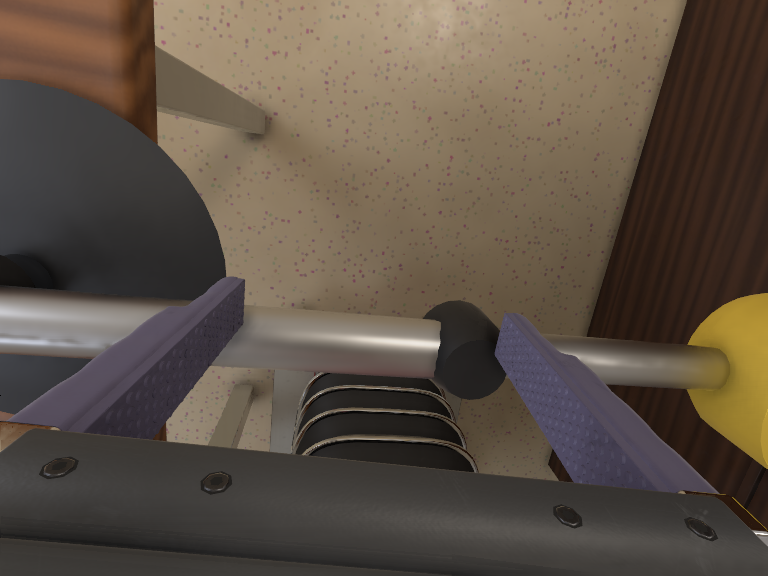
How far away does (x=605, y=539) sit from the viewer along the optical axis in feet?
0.218

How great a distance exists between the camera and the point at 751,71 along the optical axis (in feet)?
2.745

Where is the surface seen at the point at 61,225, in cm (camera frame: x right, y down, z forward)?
(-19.6, -3.8, 25.0)

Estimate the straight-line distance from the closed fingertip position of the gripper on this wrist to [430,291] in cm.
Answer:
98.1

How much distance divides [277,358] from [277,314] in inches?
0.91

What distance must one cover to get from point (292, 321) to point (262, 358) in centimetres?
2.4

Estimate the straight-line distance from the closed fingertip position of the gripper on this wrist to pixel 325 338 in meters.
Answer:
0.029

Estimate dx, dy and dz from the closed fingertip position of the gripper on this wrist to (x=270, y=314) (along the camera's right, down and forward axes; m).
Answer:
(-0.055, -0.001, 0.009)

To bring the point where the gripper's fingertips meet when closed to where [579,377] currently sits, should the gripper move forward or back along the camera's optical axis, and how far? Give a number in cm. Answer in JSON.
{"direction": "back", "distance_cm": 6.2}

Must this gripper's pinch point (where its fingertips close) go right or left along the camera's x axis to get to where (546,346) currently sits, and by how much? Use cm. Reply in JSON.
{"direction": "right", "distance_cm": 7.2}

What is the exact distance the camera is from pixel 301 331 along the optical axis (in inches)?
8.41

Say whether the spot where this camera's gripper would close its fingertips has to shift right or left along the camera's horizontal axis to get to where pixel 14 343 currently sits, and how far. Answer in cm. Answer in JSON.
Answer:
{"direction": "left", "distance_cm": 17.1}

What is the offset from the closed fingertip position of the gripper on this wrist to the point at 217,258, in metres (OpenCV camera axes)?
(-0.110, -0.035, 0.077)

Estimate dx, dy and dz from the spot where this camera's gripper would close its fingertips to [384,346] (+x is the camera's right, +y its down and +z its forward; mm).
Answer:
(5, 16, 11)

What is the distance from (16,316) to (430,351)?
0.201 m

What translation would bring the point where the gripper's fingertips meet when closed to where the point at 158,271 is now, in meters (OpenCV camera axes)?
(-0.144, -0.026, 0.064)

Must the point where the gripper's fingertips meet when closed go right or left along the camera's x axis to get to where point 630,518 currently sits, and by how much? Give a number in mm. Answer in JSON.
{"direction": "right", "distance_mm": 48}

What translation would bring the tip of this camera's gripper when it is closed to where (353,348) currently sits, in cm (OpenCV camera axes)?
(-1.1, 1.7, 0.9)

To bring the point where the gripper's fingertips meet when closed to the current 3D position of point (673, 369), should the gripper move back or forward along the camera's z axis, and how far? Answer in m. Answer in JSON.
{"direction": "forward", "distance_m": 0.038}

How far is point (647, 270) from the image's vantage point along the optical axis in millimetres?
1060
